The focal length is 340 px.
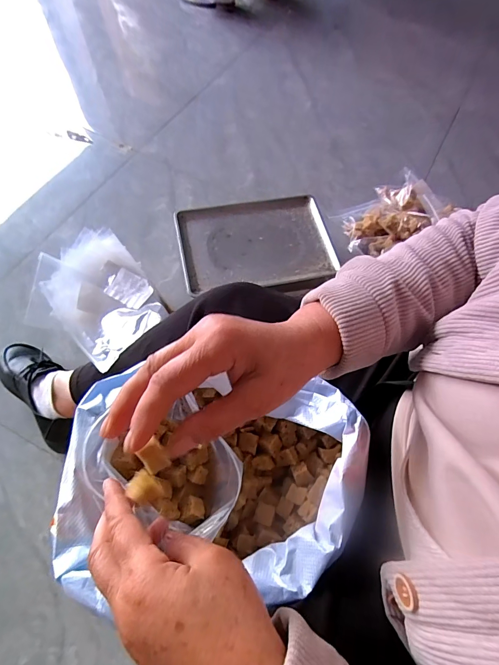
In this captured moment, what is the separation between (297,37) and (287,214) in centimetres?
104.8

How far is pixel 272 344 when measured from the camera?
0.212 metres

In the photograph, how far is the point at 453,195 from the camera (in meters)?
1.196

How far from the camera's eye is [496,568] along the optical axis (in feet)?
0.445

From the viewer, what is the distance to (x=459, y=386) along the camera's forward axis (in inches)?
8.41

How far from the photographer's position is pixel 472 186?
1.194 m

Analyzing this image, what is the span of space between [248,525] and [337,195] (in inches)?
37.26

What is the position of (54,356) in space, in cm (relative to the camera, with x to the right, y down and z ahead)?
(-42.3, 5.5, 75.5)

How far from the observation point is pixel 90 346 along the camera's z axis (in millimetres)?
581

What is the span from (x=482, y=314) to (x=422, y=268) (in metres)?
0.075

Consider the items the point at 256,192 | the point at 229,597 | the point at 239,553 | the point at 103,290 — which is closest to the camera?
the point at 229,597

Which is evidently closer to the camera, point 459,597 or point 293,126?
point 459,597

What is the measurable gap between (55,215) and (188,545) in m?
0.989

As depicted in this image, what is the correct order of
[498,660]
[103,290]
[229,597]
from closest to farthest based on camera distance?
[498,660]
[229,597]
[103,290]

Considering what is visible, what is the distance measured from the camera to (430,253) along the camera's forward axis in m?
0.285

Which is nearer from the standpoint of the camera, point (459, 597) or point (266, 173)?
point (459, 597)

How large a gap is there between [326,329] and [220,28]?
64.64 inches

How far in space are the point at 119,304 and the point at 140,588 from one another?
54.3cm

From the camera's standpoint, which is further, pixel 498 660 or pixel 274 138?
pixel 274 138

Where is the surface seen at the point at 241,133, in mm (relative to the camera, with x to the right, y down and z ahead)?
(-22, -641, 1167)

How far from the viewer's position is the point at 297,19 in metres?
1.527

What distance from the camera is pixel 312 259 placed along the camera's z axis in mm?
782

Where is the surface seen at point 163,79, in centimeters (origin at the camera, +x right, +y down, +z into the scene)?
(-29.2, -86.0, 125.8)
